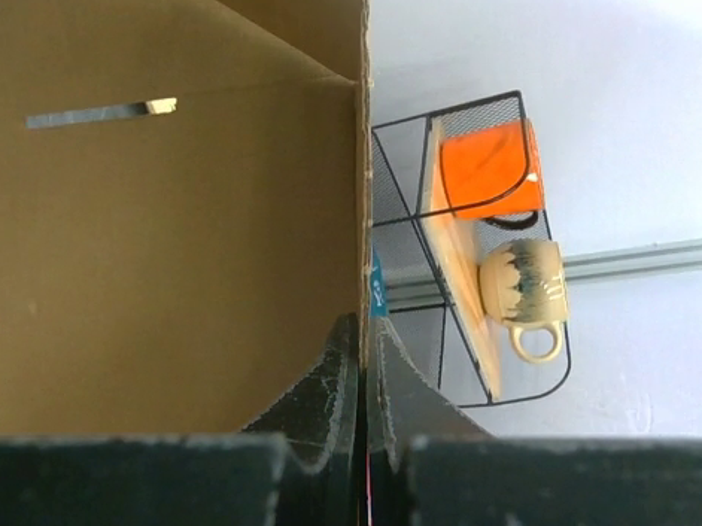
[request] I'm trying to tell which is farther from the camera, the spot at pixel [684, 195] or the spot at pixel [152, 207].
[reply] The spot at pixel [684, 195]
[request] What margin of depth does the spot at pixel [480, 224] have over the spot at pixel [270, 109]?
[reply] 48.9 centimeters
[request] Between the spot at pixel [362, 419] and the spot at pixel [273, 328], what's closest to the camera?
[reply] The spot at pixel [362, 419]
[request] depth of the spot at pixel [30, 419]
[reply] 18.2 centimeters
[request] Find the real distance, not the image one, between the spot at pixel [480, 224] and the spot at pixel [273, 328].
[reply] 52.8 centimeters
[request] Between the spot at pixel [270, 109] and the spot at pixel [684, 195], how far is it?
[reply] 67.7 centimeters
